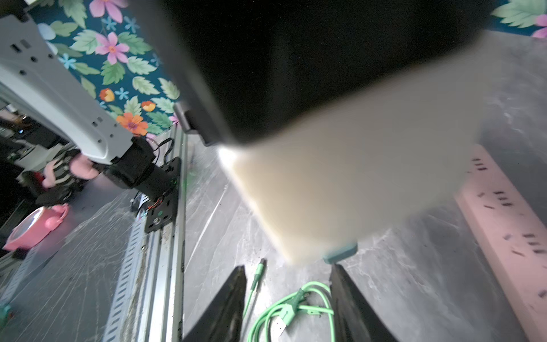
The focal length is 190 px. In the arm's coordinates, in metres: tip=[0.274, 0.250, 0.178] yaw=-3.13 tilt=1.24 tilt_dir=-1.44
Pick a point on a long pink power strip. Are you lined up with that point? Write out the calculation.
Long pink power strip: pixel (510, 232)
Going straight down, the gripper lands at: (335, 321)
Gap right in the image: about 0.185 m
Gap up in the image: about 0.058 m
Image right, in the arm's axes = (cos(yaw), sin(yaw)) = (cos(-3.13), sin(-3.13)) = (-1.000, -0.012)
Image up, in the arm's axes = (-sin(yaw), cos(yaw)) = (0.012, -1.000)
Move = gap right * image right + gap up * image up = 0.185 * (-1.000, -0.012) + 0.058 * (0.012, -1.000) = (-0.184, -0.060) m
Target = tip + move = (0.274, 0.250) + (-0.184, -0.060) = (0.090, 0.190) m
Length of the move = sqrt((-0.184)^2 + (-0.060)^2) = 0.194 m
Lined up (within 0.02 m)? 0.194 >= 0.02, so no
